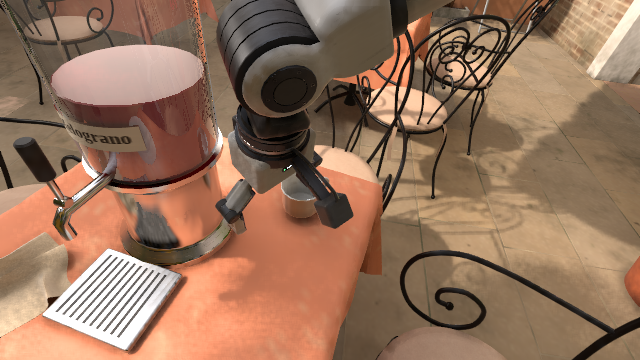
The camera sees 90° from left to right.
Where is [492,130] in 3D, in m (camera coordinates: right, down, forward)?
(1.292, -0.371, 2.416)

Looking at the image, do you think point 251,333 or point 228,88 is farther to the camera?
point 228,88

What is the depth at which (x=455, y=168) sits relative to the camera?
6.699 ft

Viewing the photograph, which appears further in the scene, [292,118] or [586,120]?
[586,120]

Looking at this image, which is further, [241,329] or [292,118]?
[241,329]

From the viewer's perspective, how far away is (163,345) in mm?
469

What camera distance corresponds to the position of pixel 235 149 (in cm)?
29.6

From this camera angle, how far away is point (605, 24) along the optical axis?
3.325 meters

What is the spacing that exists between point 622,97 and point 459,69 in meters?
2.268

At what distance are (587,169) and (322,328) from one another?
2448 mm

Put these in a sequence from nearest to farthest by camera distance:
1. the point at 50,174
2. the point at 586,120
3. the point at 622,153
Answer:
the point at 50,174 → the point at 622,153 → the point at 586,120

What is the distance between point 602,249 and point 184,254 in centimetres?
202.3

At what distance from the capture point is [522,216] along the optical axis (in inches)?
70.09

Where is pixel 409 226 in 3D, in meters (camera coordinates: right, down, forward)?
(0.460, 0.239, 1.658)

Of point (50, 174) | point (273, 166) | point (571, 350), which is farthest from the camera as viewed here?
point (571, 350)

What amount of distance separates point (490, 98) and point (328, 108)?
146.9 centimetres

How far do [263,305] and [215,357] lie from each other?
0.099 metres

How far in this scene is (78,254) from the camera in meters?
0.563

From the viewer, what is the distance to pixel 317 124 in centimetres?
227.5

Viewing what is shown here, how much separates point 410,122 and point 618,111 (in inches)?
101.88

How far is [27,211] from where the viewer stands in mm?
620

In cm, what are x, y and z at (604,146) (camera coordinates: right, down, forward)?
(210.3, -24.8, 238.5)

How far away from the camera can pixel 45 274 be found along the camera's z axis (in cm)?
51.7
